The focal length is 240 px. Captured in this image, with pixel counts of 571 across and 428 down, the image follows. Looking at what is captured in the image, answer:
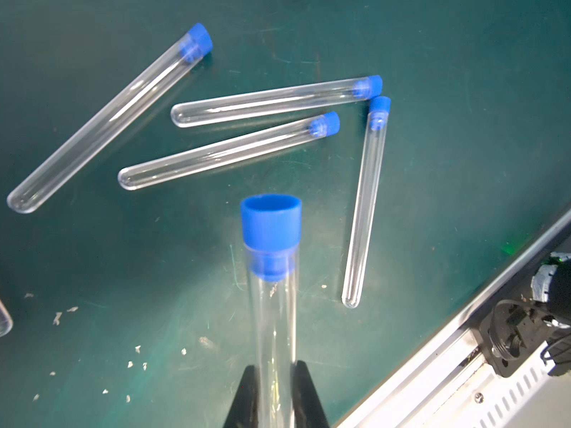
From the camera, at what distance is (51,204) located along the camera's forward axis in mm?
147

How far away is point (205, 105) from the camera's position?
6.71 inches

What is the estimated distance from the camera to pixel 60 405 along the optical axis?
0.148 m

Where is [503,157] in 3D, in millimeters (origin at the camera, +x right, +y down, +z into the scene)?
(210, -51, 245)

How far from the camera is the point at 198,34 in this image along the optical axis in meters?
0.162

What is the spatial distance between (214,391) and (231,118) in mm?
192

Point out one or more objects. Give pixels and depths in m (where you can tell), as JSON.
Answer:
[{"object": "green mat", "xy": [453, 111], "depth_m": 0.229}, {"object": "blue stopper", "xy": [270, 223]}]

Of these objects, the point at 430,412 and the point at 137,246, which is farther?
the point at 430,412

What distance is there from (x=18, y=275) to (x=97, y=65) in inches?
5.31

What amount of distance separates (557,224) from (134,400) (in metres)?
0.425

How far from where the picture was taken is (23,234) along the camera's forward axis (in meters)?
0.143

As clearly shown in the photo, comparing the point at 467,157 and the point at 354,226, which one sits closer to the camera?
the point at 354,226

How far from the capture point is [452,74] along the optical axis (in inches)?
8.95

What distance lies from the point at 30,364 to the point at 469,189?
0.370 metres

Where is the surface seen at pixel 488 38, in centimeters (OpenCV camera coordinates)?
(18.7, -15.1, 23.7)

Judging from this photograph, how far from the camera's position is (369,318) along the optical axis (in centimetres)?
21.0

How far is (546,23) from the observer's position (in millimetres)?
255
